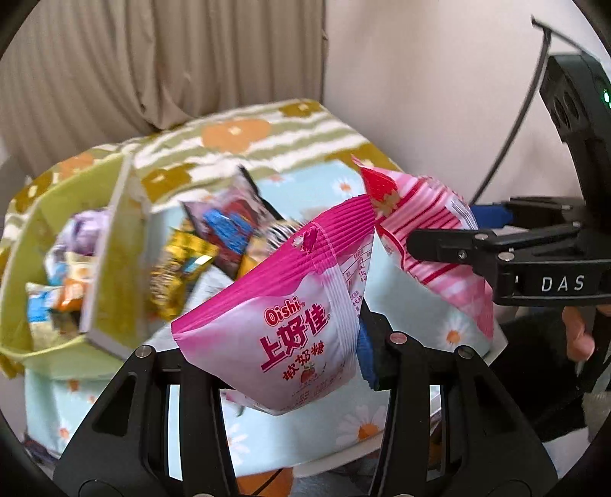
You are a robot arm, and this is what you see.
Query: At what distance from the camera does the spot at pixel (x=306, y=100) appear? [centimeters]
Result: 120.7 cm from the camera.
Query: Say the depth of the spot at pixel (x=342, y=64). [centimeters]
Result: Looks like 90.6 cm.
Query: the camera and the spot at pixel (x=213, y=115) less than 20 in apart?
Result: no
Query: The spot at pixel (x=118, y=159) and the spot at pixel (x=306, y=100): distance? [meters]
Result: My estimate is 1.167 m.
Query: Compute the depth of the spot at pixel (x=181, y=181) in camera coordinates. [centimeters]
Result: Looks like 70.8 cm.
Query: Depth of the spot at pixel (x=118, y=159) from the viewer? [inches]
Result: About 11.6 in from the camera.
